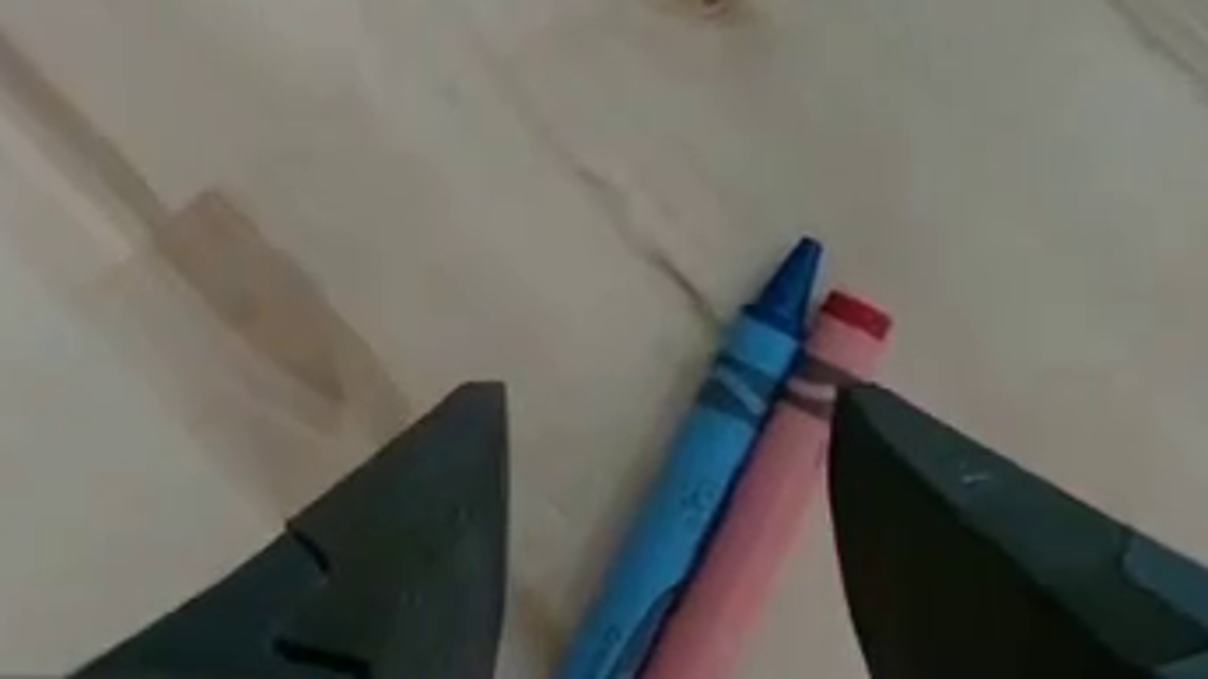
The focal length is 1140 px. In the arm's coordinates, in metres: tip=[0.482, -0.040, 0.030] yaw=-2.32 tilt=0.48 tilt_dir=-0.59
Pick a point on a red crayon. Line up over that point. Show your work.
Red crayon: pixel (761, 551)
Spot straight below the gripper: (692, 438)
Gap right in the image: about 0.008 m
Gap up in the image: about -0.013 m
Image right, in the arm's axes = (cos(yaw), sin(yaw)) = (cos(-2.32), sin(-2.32)) = (-0.681, -0.732)
Image up, in the arm's axes = (-sin(yaw), cos(yaw)) = (0.732, -0.681)
Move = gap right * image right + gap up * image up = 0.008 * (-0.681, -0.732) + (-0.013) * (0.732, -0.681) = (-0.015, 0.003) m
Goal = tip + move = (0.482, -0.040) + (-0.015, 0.003) = (0.467, -0.037) m
Distance to move = sqrt((-0.015)^2 + 0.003^2) = 0.015 m
Lined up already (within 0.02 m)? 0.015 < 0.02, so yes
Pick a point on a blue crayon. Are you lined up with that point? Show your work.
Blue crayon: pixel (698, 512)
Spot straight below the gripper: (692, 438)
Gap right in the image: about 0.001 m
Gap up in the image: about -0.009 m
Image right, in the arm's axes = (cos(yaw), sin(yaw)) = (cos(-2.32), sin(-2.32)) = (-0.681, -0.732)
Image up, in the arm's axes = (-sin(yaw), cos(yaw)) = (0.732, -0.681)
Move = gap right * image right + gap up * image up = 0.001 * (-0.681, -0.732) + (-0.009) * (0.732, -0.681) = (-0.007, 0.005) m
Goal = tip + move = (0.482, -0.040) + (-0.007, 0.005) = (0.475, -0.035) m
Distance to move = sqrt((-0.007)^2 + 0.005^2) = 0.009 m
Lined up (within 0.02 m)? 0.009 < 0.02, so yes
